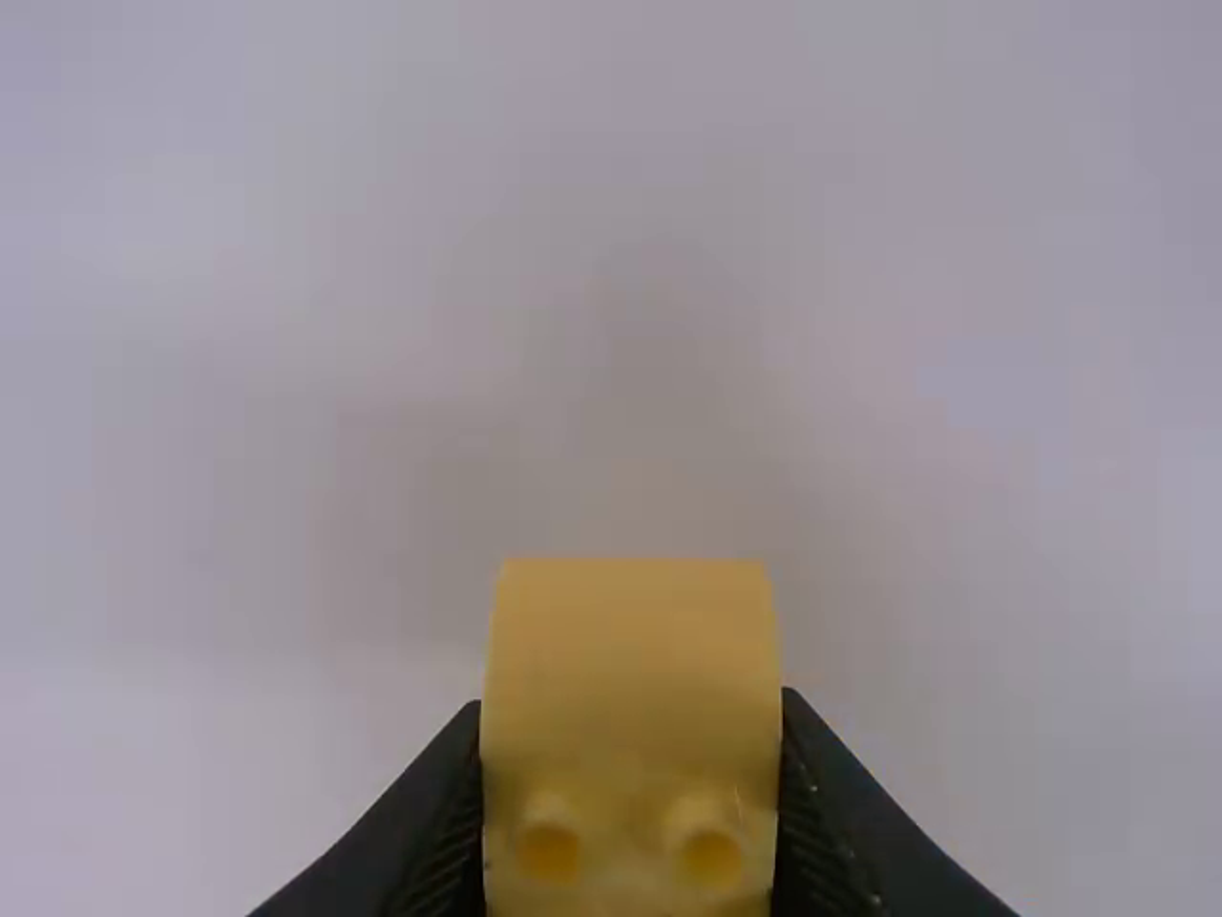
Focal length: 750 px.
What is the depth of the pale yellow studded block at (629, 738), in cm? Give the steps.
True span: about 3.2 cm
Opposite edges: (482, 738), (779, 738)
Apparent span = 779 - 482 = 297 px
Depth = focal length * true span / apparent span = 750 * 3.2 / 297 = 8.1 cm
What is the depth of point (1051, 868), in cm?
14.7
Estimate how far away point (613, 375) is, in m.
0.134
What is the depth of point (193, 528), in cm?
14.4
